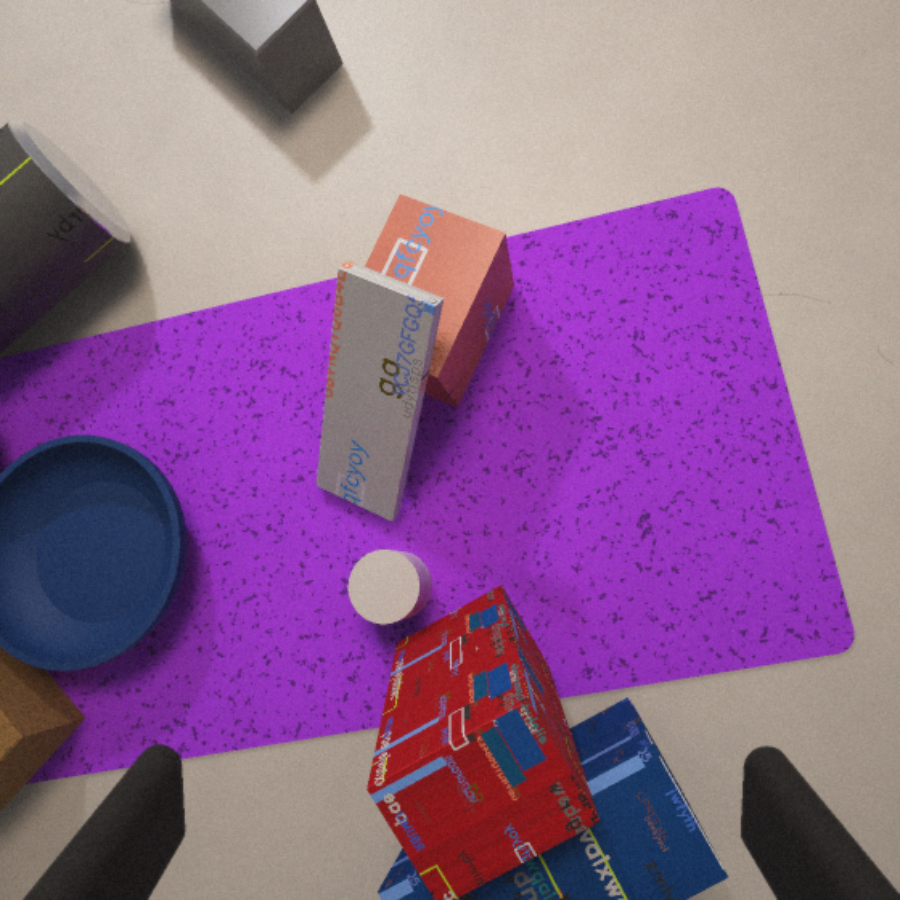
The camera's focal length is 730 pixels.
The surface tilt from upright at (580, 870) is 90 deg.
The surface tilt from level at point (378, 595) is 0 deg.
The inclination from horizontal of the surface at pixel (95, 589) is 0 deg.
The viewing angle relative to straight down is 13 deg.
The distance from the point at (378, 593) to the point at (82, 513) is 170 millimetres.
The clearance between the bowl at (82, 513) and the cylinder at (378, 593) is 83 millimetres.
